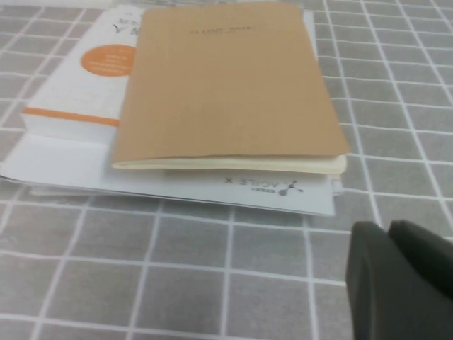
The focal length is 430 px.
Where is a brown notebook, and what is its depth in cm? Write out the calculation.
Pixel: (227, 83)
Opposite edges: (127, 88), (322, 79)
Size in the image = √((322 - 127)² + (88 - 79)²) = 195 px
Physical size ≈ 13.7 cm
Depth = focal length × physical size / size in the image = 430 × 13.7 / 195 = 30.2 cm
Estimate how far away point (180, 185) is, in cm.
26.9
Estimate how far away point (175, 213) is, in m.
0.277
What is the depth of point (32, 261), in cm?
25.1
